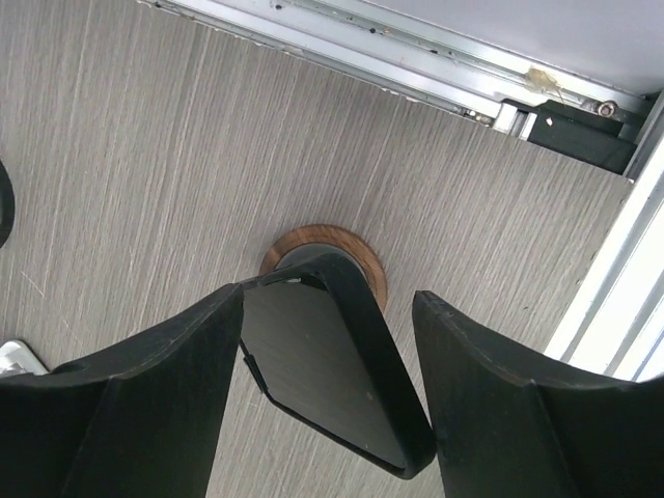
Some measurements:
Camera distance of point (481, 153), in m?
0.259 m.
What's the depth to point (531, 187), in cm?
25.8 cm.
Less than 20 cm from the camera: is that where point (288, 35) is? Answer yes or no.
No.
